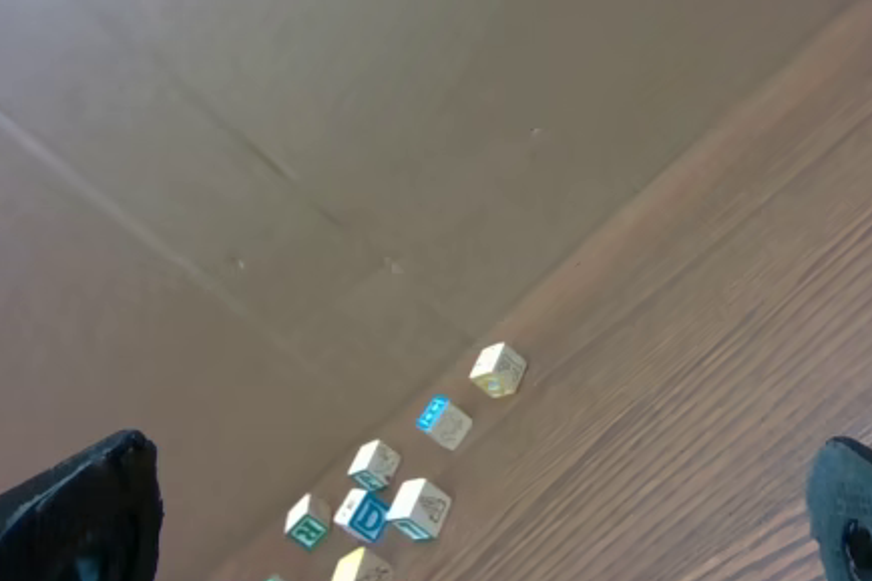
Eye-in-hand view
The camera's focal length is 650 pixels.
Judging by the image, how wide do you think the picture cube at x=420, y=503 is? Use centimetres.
3.8 centimetres
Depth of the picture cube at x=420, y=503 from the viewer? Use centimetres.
46.9 centimetres
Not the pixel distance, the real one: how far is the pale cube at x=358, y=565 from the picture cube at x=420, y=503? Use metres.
0.058 metres
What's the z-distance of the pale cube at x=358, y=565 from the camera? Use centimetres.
45.1 centimetres
